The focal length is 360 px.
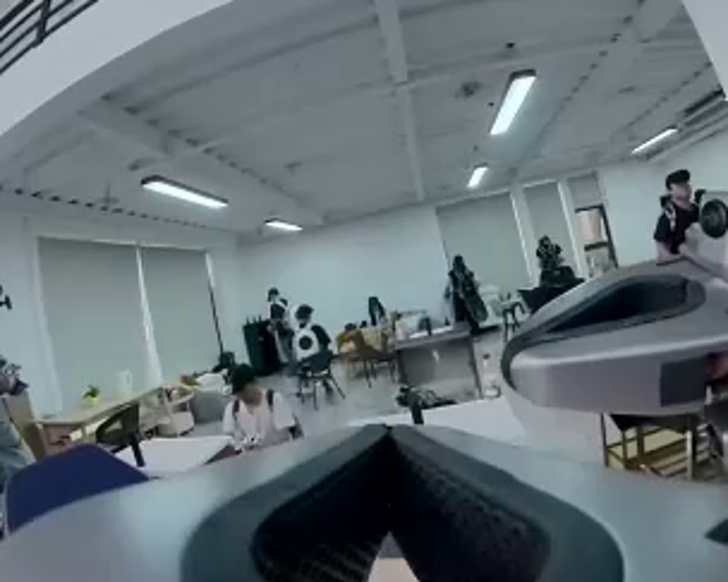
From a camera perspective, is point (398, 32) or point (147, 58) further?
point (398, 32)

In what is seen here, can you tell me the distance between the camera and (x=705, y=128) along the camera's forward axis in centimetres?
343.7

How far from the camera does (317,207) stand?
460.4 cm

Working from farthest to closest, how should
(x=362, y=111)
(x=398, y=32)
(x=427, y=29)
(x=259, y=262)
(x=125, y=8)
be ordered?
1. (x=259, y=262)
2. (x=362, y=111)
3. (x=427, y=29)
4. (x=398, y=32)
5. (x=125, y=8)

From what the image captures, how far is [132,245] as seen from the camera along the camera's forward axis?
4.112 metres

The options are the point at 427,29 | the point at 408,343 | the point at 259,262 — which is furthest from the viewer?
the point at 259,262

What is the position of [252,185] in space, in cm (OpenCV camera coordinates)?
(-123.4, -114.2, 377.7)

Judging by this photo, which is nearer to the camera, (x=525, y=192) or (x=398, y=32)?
(x=398, y=32)

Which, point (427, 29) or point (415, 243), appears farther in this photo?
point (415, 243)

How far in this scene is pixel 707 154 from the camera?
3.631 meters

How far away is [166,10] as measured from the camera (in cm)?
118.2

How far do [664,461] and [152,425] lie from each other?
421.0cm

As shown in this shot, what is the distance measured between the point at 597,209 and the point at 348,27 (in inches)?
156.70

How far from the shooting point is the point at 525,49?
2.158 metres

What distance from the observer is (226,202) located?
3571 millimetres

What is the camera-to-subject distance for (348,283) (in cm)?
476.6

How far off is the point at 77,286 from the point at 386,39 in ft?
12.463

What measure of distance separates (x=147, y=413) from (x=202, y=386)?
83.5 centimetres

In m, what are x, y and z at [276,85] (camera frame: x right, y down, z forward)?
(-0.607, -1.382, 2.180)

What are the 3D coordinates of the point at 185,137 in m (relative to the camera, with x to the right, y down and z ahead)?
(-1.450, -1.203, 2.590)

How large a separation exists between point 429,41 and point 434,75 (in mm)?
269

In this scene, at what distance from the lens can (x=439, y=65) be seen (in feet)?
7.511

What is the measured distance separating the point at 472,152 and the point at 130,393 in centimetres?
456.8
